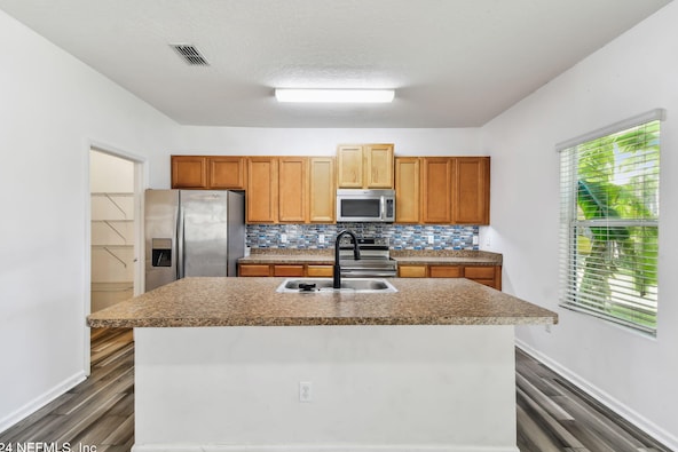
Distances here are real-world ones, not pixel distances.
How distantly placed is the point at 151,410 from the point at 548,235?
330cm

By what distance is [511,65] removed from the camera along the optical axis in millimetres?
2709

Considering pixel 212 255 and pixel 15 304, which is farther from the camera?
pixel 212 255

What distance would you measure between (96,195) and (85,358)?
2279 mm

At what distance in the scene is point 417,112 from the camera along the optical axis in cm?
384

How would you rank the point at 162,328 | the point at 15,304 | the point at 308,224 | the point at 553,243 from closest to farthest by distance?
the point at 162,328 < the point at 15,304 < the point at 553,243 < the point at 308,224

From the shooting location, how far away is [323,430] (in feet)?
5.92

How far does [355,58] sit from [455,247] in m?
2.89

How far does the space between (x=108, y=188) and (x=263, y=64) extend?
9.48 ft

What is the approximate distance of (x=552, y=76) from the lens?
2919 millimetres

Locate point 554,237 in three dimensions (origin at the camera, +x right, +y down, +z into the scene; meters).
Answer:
(1.90, 0.10, 2.99)

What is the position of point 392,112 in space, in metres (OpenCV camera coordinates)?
(0.60, -1.28, 3.82)

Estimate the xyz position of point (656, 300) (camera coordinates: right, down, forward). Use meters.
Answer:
(1.91, 0.45, 2.05)

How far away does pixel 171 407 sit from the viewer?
5.83 ft

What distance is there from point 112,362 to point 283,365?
2.19 metres

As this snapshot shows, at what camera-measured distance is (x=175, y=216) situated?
366 centimetres

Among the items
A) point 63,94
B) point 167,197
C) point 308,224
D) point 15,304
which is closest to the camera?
point 15,304

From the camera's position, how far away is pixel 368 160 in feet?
13.7

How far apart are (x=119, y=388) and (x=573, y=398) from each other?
3.36 metres

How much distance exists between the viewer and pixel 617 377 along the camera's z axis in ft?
7.50

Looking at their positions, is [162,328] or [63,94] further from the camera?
[63,94]

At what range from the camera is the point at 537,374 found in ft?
9.28

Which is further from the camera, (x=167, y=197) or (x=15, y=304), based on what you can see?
(x=167, y=197)
